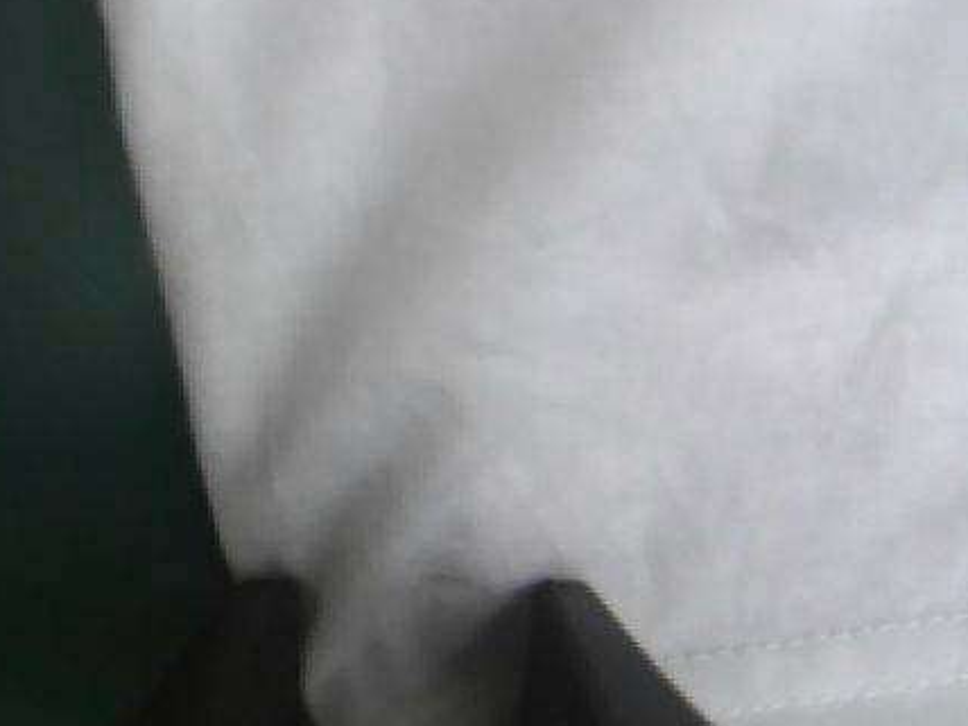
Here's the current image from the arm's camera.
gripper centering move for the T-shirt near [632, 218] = right 2.0 cm, up 4.9 cm
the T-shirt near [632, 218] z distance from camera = 10.4 cm
